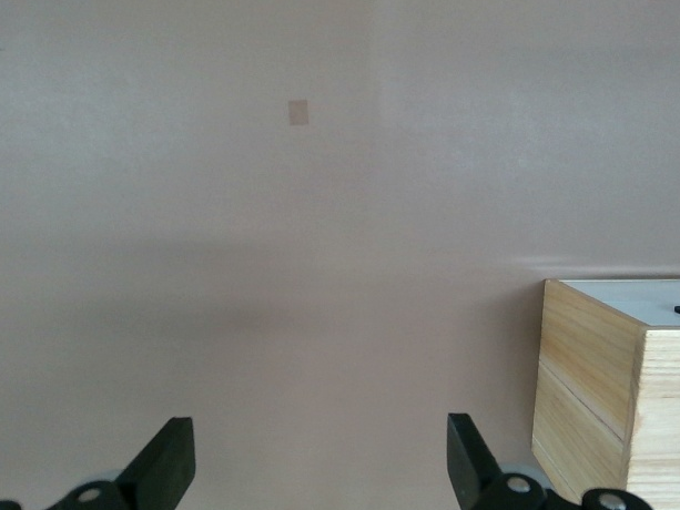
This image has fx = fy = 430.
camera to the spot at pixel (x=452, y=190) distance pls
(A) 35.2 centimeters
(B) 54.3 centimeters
B

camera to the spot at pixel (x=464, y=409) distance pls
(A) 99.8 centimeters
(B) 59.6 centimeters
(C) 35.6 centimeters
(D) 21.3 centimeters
B

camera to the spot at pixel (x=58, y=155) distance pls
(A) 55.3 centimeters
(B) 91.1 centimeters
A

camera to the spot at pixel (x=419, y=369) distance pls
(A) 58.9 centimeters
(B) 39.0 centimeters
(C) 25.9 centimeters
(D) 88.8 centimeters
A

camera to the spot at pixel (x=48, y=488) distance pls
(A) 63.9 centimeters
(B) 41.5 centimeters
A

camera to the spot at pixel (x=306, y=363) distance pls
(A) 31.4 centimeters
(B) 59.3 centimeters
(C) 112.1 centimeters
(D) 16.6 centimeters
B

